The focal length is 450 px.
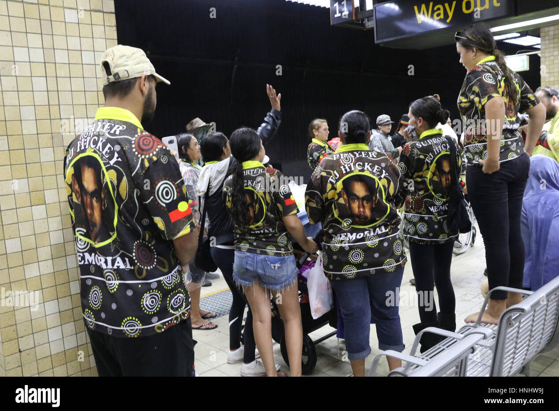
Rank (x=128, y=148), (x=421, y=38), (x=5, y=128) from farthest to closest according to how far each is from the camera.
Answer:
(x=421, y=38) > (x=5, y=128) > (x=128, y=148)

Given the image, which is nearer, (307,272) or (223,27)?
(307,272)

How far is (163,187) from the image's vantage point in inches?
54.9

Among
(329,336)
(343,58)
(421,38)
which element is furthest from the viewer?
(343,58)

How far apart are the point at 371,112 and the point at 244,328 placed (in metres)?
9.36

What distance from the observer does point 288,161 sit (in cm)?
946

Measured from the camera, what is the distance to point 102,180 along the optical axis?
54.7 inches

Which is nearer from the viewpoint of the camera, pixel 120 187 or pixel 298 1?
pixel 120 187

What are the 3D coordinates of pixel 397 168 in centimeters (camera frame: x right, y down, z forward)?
(62, -20, 238)

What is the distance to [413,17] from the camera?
150 inches

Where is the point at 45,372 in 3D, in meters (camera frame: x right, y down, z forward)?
(-1.13, 0.81, 2.17)

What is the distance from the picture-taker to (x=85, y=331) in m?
2.31

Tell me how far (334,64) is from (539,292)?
9.14 m

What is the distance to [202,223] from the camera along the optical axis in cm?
289

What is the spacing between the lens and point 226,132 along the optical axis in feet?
27.1

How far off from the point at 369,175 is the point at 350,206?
0.18m

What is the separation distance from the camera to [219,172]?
9.50ft

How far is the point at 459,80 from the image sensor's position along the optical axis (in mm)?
14680

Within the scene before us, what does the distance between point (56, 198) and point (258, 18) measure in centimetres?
736

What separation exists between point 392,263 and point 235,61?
6.68 m

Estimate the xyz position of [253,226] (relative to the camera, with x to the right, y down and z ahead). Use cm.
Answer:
(-14, 12, 250)

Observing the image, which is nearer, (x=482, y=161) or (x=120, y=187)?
(x=120, y=187)
